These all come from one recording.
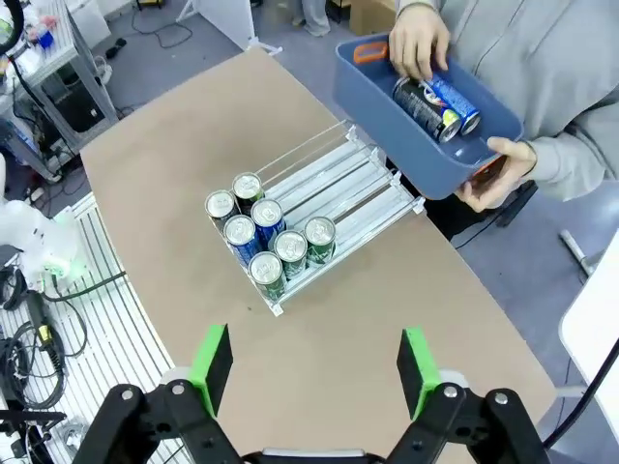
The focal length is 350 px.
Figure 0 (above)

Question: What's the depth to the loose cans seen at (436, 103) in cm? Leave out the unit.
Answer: 47.7

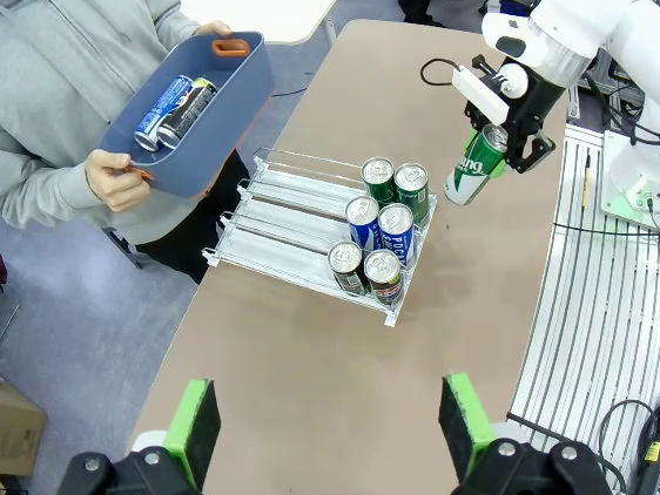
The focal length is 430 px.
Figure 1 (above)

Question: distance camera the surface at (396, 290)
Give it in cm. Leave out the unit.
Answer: 62.8

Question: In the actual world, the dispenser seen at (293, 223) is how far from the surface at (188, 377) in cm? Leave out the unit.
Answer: 34.8

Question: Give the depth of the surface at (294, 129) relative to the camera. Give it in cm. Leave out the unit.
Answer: 91.0

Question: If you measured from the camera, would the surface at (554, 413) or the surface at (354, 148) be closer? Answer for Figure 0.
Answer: surface at (354, 148)

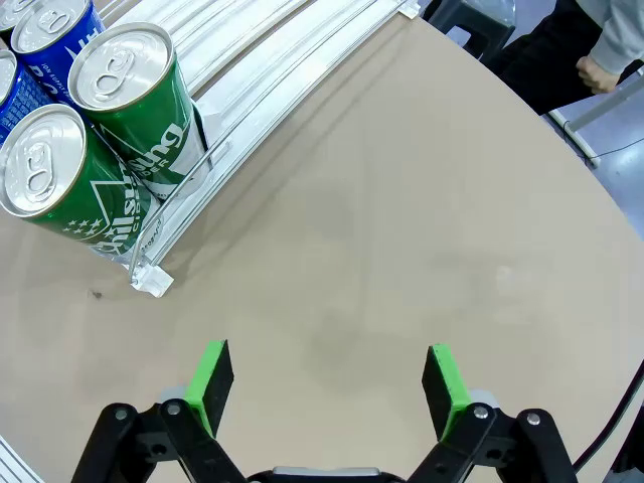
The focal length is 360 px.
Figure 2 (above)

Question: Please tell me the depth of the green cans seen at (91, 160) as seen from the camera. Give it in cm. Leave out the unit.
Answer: 12.8

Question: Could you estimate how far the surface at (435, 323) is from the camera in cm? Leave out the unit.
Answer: 27.7

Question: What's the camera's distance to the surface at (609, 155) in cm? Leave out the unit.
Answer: 146.9

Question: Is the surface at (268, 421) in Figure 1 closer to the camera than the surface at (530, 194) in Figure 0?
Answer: yep

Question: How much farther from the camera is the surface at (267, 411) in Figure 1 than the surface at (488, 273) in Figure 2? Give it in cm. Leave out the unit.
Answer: 37.1

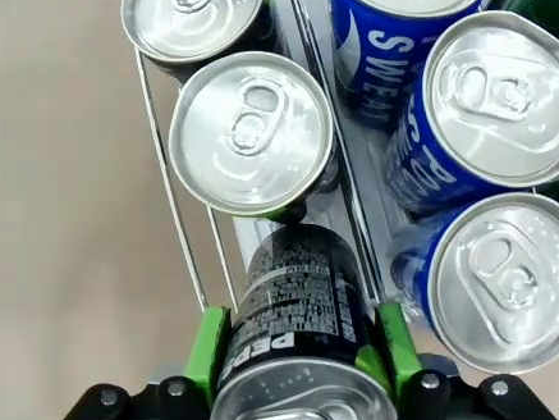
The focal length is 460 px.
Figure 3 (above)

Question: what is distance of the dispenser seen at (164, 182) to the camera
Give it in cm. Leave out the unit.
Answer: 27.6

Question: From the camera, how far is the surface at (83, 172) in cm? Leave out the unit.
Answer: 28.4

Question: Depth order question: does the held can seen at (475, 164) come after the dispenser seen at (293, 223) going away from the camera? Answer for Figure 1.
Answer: nope

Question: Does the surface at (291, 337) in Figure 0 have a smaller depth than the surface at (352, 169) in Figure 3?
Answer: nope

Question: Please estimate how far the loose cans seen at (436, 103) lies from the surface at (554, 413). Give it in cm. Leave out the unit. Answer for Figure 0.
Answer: 178.2

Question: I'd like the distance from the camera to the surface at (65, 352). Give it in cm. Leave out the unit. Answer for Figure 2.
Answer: 23.1

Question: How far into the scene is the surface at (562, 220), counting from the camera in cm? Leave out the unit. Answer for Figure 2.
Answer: 31.5

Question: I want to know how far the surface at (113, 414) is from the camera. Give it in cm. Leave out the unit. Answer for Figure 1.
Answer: 163.0

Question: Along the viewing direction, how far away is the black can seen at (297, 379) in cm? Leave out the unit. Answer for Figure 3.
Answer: 10.4

